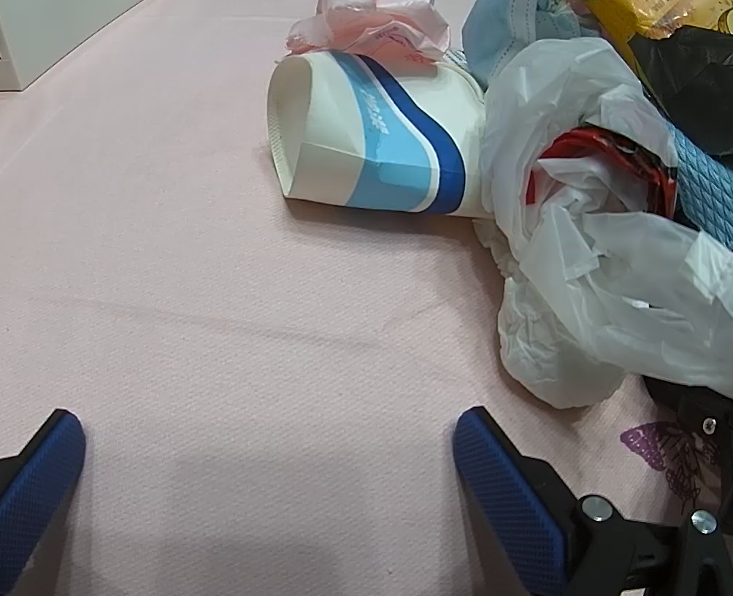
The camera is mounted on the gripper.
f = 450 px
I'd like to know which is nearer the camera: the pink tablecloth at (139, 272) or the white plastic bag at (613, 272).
white plastic bag
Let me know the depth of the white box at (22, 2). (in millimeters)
160
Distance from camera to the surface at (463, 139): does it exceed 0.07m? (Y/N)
Y
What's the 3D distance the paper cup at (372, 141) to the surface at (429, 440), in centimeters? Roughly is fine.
9
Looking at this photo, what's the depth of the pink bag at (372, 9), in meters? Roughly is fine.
0.14
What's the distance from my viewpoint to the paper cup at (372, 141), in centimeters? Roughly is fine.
14
